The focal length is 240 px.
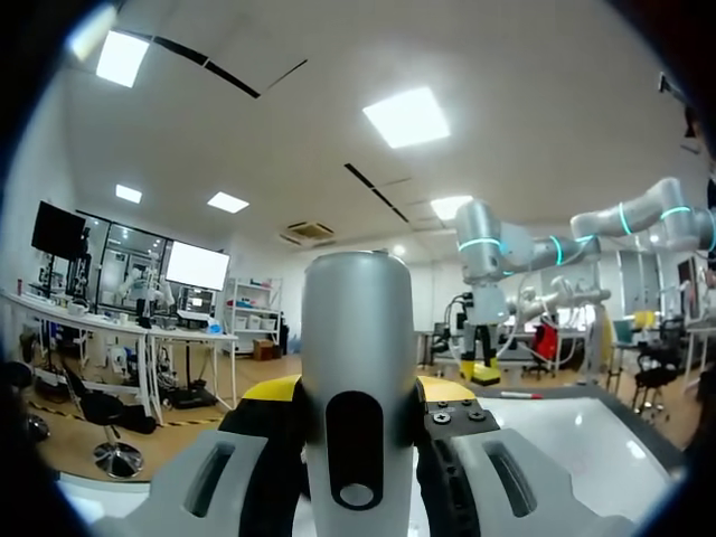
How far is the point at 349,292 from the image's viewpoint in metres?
0.084

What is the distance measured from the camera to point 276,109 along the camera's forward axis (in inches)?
62.52

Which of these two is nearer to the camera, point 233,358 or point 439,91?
point 439,91

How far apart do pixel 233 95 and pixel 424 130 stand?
1.720 m

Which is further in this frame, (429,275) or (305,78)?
(429,275)

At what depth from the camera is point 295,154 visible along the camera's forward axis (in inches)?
89.23

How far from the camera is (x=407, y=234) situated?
4.277 meters

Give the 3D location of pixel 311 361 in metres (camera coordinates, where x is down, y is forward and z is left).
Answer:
(0.032, 0.083, 0.019)

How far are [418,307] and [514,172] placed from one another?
3484 mm

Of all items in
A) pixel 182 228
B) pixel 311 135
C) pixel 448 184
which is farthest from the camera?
pixel 182 228

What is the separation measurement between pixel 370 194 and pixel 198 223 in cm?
356.5

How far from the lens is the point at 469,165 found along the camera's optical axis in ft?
7.300

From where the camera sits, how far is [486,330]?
1.531 feet

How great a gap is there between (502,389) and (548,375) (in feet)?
12.420

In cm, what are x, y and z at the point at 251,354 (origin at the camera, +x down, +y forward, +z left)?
(152.8, 415.3, 223.2)

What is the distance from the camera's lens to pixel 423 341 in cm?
475.0

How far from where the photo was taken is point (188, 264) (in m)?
1.683

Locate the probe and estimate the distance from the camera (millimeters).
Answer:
[357, 335], 80 millimeters
